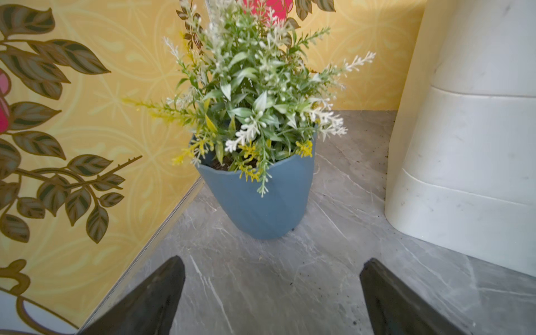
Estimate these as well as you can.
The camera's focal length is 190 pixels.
<question>Give me the side offset to the small potted plant, measured from the fingertips. (in cm) No need to be exact.</question>
<answer>1 cm to the left.</answer>
<question>Forward distance along the gripper's axis, fingertips to the small potted plant?
[A] 23 cm
[B] 12 cm
[C] 7 cm
[D] 43 cm</question>
<answer>[C] 7 cm</answer>
